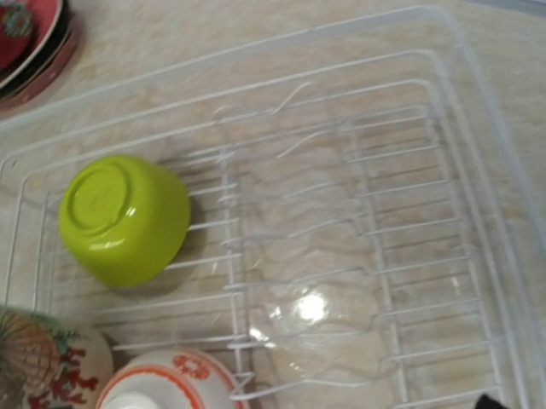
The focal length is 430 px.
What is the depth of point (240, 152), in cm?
39.5
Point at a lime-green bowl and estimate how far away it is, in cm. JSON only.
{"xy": [124, 215], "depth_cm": 30.7}
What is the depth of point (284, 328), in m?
0.321
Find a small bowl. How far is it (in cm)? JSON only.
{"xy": [182, 378], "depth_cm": 25.8}
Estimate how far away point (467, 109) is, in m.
0.357
